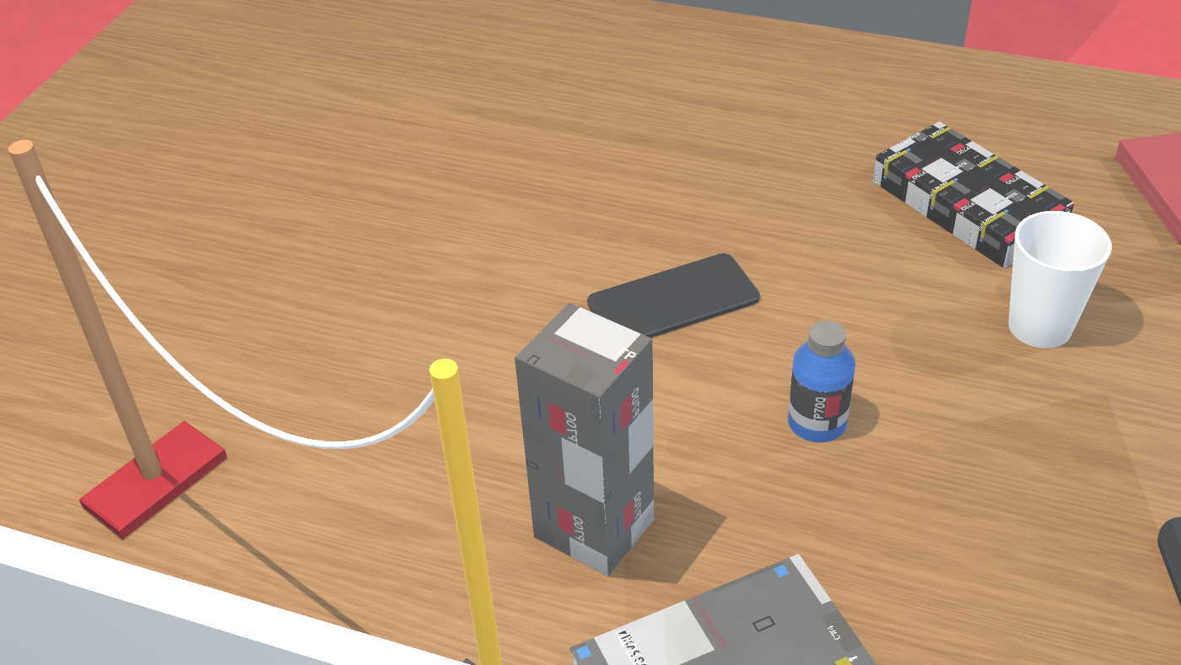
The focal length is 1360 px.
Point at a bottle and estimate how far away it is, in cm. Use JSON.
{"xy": [822, 384], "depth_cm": 112.6}
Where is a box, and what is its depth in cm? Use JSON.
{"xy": [588, 435], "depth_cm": 97.5}
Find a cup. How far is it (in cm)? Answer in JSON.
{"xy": [1050, 289], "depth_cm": 118.7}
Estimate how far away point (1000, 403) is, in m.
1.20
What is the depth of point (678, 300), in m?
1.30
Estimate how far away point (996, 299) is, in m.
1.30
